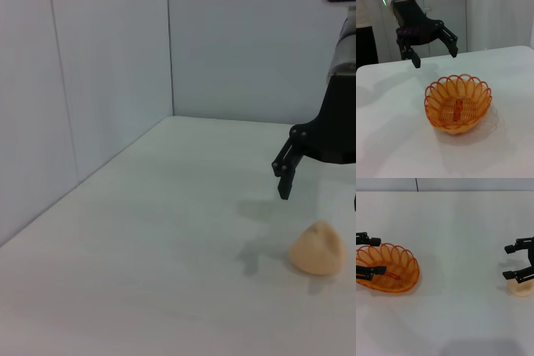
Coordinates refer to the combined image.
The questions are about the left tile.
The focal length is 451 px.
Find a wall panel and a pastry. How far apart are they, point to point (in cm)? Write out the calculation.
Wall panel: pixel (57, 111), depth ≈ 61.3 cm
Pastry: pixel (317, 250), depth ≈ 47.8 cm
Offset in the image plane ≈ 35.7 cm
Depth offset = 61.3 − 47.8 = 13.5 cm
Total distance = √(offset in the image plane² + depth offset²) = √(35.7² + 13.5²) = 38.2 cm
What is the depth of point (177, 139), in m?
0.88
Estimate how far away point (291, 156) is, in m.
0.48
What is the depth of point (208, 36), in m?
0.91
